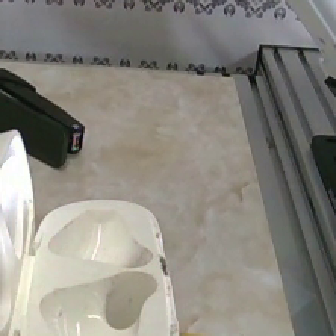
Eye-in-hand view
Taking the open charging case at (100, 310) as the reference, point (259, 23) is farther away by 637 millimeters.
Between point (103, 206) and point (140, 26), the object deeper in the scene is point (140, 26).
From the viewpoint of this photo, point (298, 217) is 478 millimeters away.
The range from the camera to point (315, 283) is 419 millimeters.
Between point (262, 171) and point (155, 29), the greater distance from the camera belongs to point (155, 29).
